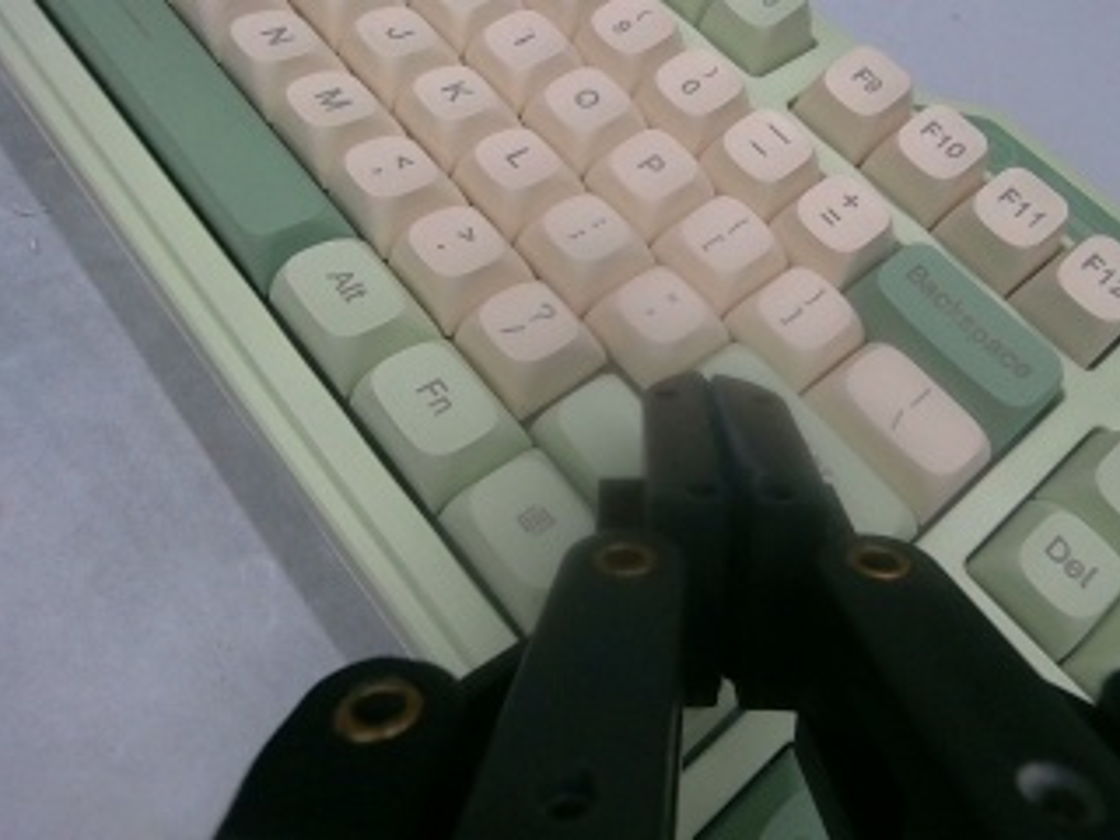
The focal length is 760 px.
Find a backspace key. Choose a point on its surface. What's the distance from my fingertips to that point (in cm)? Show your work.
Where the fingertips would meet: at (702, 464), depth ~ 11.2 cm
Backspace key: at (971, 327), depth ~ 12.5 cm
Ahead = object depth - fingertip depth = 12.5 - 11.2 = 1.3 cm
Right of the fingertips ~ 4.5 cm
Down from the fingertips ~ -2.2 cm
Distance = sqrt(ahead**2 + right**2 + down**2) = sqrt(1.3**2 + 4.5**2 + (-2.2)**2) = 5.2 cm
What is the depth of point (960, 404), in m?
0.123
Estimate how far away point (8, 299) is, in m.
0.135
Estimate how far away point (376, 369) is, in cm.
10.9
